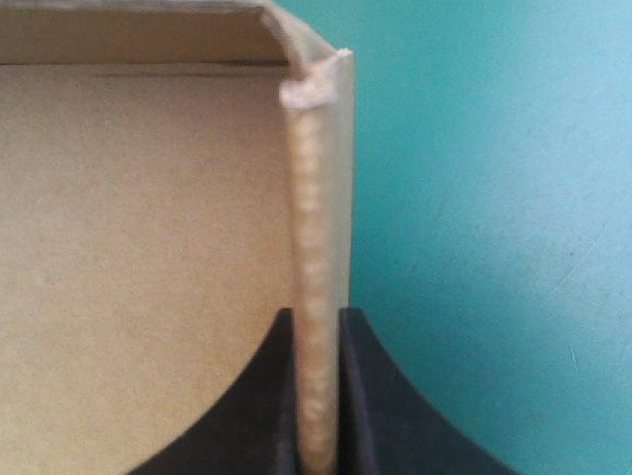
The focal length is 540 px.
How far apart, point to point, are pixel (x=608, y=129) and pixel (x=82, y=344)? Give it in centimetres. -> As the crow flies, pixel (x=608, y=129) to pixel (x=82, y=344) is 30.1 centimetres.
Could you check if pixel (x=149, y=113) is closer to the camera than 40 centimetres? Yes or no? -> yes
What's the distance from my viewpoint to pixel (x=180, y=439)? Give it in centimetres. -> The depth of pixel (x=180, y=439) is 7.2 centimetres.
